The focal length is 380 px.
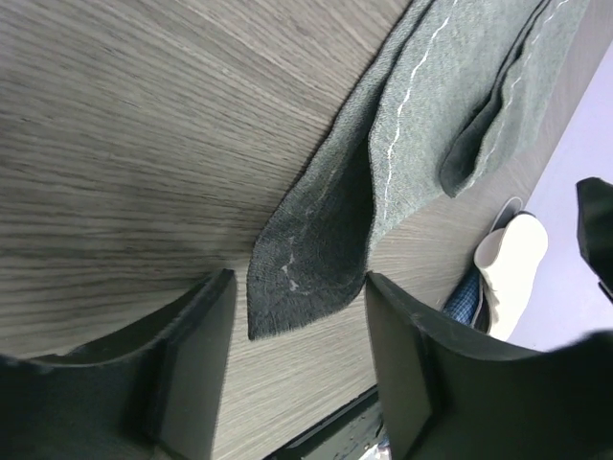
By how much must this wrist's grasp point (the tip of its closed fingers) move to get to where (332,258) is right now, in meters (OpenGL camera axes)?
(0.016, 0.006, -0.032)

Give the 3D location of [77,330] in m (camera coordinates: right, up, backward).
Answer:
(-0.069, -0.029, -0.112)

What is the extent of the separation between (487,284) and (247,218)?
476mm

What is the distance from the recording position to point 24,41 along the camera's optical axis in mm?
76

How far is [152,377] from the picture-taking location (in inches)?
2.69

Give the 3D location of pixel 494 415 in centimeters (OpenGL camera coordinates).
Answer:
(2.8, -2.7, -5.5)

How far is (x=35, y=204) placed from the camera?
90 mm

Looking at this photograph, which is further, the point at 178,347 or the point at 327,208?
the point at 327,208

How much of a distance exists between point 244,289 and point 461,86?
0.198 m

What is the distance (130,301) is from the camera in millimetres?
122

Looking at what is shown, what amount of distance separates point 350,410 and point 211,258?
336 millimetres

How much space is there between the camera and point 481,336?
0.083 meters

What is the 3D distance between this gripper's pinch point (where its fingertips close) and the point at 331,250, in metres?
0.039

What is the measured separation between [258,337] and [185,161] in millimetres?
66

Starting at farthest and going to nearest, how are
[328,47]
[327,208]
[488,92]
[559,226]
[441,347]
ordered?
[559,226]
[488,92]
[327,208]
[328,47]
[441,347]

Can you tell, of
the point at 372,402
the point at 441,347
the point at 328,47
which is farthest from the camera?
the point at 372,402

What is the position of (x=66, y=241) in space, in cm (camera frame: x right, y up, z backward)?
(-6.4, -0.2, -9.9)

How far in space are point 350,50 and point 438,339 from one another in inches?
4.78

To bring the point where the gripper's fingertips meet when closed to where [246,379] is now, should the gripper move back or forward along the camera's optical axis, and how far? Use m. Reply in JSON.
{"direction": "forward", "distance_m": 0.051}

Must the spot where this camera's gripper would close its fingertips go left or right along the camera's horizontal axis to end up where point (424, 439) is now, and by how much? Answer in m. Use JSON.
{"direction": "right", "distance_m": 0.028}

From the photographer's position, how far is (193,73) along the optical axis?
4.18 inches

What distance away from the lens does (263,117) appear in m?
0.132

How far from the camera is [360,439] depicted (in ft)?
1.569

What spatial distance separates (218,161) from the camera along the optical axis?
0.126m

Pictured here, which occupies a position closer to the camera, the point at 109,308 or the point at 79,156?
the point at 79,156

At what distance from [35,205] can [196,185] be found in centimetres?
4.5
